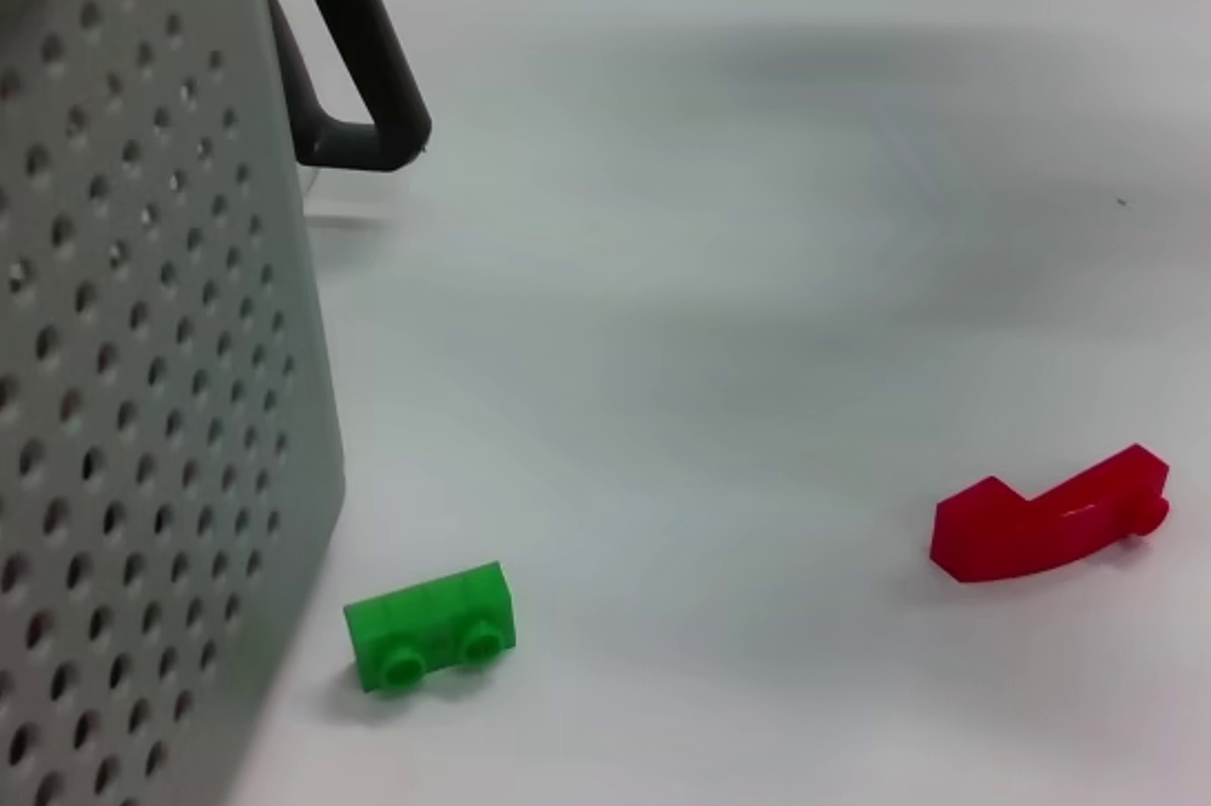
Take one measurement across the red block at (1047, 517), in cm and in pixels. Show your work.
Physical size: about 4.8 cm
Edge pixels: (932, 543), (1162, 492)
Apparent size = sqrt((1162 - 932)^2 + (543 - 492)^2) = 236 px
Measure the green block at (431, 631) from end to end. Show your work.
Physical size: about 3.1 cm
Edge pixels: (354, 653), (510, 609)
Apparent size = sqrt((510 - 354)^2 + (653 - 609)^2) = 162 px
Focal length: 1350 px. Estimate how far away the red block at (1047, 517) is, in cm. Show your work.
Distance = focal length * physical size / apparent size = 1350 * 4.8 / 236 = 27.5 cm
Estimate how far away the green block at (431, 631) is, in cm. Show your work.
Distance = focal length * physical size / apparent size = 1350 * 3.1 / 162 = 25.8 cm
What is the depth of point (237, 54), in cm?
22.1
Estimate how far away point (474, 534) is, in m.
0.297
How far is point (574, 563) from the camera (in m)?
0.287
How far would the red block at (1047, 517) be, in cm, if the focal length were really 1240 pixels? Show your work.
Distance = focal length * physical size / apparent size = 1240 * 4.8 / 236 = 25.2 cm
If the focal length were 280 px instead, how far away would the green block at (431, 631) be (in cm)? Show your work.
Distance = focal length * physical size / apparent size = 280 * 3.1 / 162 = 5.4 cm
